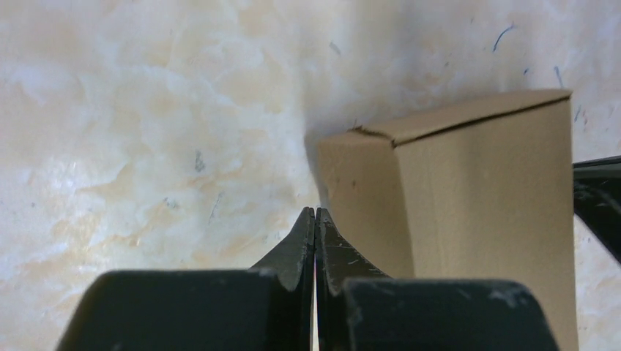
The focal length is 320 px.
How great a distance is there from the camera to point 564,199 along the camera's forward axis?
0.148 m

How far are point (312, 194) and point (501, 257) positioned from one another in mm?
96

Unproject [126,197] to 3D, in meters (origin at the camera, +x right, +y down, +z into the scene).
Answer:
(-0.093, 0.011, 0.154)

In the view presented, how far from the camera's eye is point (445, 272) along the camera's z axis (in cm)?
12.9

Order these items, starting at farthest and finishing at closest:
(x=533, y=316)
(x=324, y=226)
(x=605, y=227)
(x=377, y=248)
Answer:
(x=605, y=227), (x=377, y=248), (x=324, y=226), (x=533, y=316)

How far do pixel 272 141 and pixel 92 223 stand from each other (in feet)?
0.316

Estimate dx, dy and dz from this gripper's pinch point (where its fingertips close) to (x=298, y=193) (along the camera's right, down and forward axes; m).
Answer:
(-0.009, -0.010, 0.025)

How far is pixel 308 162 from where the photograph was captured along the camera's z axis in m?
0.172

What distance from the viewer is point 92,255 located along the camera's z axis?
0.155m

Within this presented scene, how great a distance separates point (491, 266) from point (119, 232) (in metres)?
0.176

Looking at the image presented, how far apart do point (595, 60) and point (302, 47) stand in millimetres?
195

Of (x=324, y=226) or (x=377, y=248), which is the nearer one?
(x=324, y=226)

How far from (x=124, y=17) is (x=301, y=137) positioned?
0.098m

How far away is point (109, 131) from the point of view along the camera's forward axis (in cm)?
14.8

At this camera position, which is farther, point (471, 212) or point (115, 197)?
point (115, 197)

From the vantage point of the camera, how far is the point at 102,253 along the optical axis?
156mm

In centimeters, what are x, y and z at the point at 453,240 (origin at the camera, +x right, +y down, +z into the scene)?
(5.6, 2.6, 12.7)

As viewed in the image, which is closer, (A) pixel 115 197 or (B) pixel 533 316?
(B) pixel 533 316

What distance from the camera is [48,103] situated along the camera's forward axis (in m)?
0.140

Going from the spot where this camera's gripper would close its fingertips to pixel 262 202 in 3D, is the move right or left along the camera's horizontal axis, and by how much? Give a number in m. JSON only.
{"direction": "left", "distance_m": 0.029}

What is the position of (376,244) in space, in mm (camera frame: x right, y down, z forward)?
(27, 31, 140)

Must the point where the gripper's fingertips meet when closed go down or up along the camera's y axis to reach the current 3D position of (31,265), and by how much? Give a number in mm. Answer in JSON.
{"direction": "down", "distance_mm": 24}

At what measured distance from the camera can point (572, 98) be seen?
8.09 inches

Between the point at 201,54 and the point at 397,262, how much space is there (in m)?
0.131

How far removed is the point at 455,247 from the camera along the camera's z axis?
0.128 m

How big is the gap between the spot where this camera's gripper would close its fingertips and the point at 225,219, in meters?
0.051

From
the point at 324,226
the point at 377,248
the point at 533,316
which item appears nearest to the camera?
the point at 533,316
